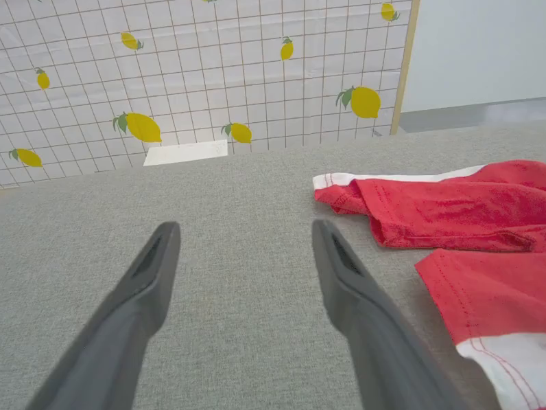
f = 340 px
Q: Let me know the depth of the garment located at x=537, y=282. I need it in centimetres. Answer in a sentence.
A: From the viewpoint of this photo, the garment located at x=537, y=282 is 20.9 cm away.
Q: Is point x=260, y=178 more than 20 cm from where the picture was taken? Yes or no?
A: yes
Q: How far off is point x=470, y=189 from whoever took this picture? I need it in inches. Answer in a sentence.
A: Point x=470, y=189 appears at a camera distance of 10.6 in.
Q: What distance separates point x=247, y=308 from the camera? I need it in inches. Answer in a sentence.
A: Point x=247, y=308 sits 8.8 in from the camera.
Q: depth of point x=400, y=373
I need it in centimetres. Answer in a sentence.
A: The z-distance from the camera to point x=400, y=373 is 6.5 cm.
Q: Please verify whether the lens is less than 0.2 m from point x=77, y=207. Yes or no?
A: no
